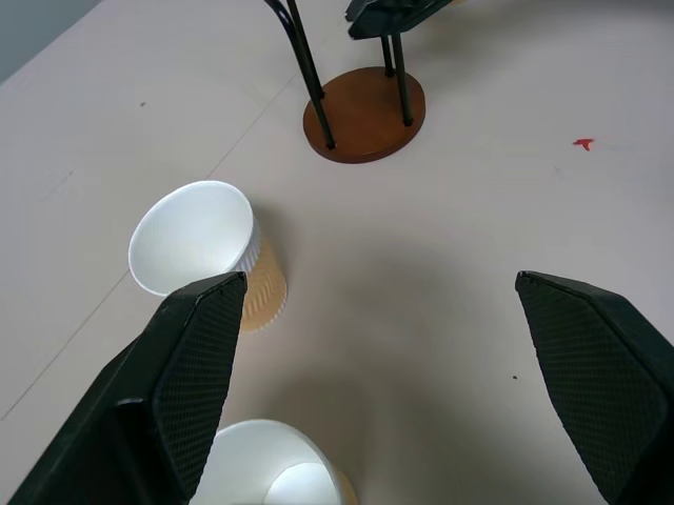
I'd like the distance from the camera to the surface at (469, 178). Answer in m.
0.305 m
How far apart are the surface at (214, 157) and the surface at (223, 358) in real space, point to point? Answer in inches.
13.1 in
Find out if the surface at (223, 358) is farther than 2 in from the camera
yes
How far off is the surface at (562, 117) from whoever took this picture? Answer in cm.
30.7 cm
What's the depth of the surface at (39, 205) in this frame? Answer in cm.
42.3 cm
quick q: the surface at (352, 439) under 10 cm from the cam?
no
